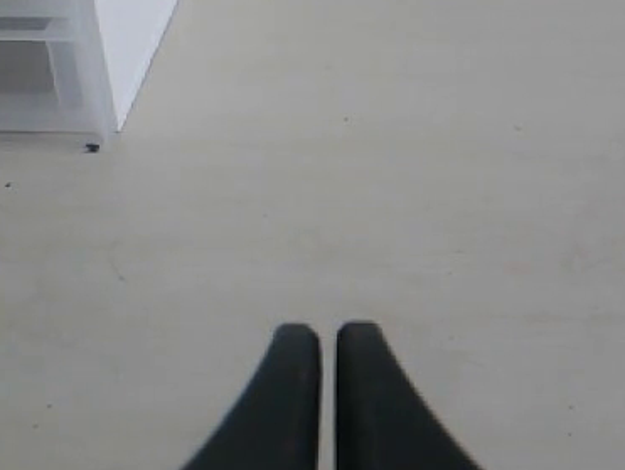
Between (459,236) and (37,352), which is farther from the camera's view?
(459,236)

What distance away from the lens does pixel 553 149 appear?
469mm

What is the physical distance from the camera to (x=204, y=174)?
459 mm

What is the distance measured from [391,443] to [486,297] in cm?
30.3

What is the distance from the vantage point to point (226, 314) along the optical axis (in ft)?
1.237

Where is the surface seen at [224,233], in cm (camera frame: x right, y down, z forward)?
(-4.4, -0.1, 42.0)

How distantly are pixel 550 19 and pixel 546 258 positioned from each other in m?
0.269

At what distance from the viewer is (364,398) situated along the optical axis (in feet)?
0.312

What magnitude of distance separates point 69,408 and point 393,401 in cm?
27.2

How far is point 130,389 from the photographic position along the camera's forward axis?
34.7cm

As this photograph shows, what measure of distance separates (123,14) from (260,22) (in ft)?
0.447

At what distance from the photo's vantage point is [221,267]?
0.400 meters

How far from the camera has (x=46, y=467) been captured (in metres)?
0.321

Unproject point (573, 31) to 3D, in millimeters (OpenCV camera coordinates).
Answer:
(188, -146, 582)

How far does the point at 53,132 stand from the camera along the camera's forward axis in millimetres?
486

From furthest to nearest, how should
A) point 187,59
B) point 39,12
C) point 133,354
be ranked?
point 187,59
point 39,12
point 133,354

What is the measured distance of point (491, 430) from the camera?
32.6cm

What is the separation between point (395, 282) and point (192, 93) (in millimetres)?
211

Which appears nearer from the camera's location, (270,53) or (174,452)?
(174,452)

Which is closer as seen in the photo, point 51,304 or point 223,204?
point 51,304

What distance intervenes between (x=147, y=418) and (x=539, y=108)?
30.2cm

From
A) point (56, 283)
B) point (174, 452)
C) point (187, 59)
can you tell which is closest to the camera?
point (174, 452)

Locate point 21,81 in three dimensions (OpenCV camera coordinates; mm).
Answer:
(-163, -86, 467)
